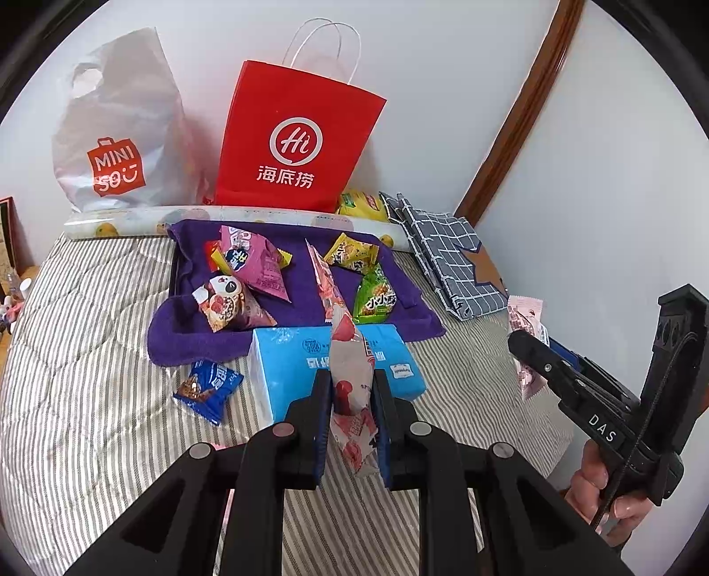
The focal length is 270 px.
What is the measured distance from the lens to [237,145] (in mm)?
338

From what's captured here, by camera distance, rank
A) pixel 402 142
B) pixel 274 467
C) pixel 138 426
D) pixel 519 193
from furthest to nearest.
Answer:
pixel 519 193 → pixel 402 142 → pixel 138 426 → pixel 274 467

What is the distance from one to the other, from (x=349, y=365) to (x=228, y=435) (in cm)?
16.1

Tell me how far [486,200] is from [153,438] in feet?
2.953

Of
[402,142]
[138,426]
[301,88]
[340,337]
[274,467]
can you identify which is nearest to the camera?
[274,467]

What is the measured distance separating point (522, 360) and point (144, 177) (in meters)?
0.478

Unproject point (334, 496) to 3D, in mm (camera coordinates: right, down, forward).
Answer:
(-14, 167, 199)

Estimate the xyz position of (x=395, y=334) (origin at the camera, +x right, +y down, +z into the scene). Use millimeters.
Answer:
(50, 29, 290)

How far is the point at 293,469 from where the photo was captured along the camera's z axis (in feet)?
0.217

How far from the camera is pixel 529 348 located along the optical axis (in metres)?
0.155

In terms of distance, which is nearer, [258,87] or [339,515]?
[339,515]

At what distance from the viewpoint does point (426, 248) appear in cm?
49.8

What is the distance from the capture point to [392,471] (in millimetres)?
68

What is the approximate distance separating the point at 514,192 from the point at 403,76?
442 mm

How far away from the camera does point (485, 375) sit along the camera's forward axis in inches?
15.53

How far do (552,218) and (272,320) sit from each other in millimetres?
697

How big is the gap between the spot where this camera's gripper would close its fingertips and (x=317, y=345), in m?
0.110

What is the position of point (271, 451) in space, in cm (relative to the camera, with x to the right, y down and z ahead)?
(-2.2, 4.0, 6.7)

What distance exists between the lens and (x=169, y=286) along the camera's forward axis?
0.801 ft

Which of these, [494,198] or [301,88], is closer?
[301,88]

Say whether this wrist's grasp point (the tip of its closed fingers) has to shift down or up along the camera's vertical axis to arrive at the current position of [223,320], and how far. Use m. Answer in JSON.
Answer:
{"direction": "up", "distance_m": 0.023}

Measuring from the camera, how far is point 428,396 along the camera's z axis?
324 millimetres

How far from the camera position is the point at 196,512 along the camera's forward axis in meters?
0.043

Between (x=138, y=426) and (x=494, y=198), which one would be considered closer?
(x=138, y=426)

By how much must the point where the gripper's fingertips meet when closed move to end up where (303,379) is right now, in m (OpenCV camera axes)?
(-0.036, 0.022, 0.078)

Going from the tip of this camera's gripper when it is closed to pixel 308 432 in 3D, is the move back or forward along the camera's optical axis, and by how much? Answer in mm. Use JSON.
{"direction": "back", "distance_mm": 52}

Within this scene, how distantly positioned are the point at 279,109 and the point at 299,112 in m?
0.032
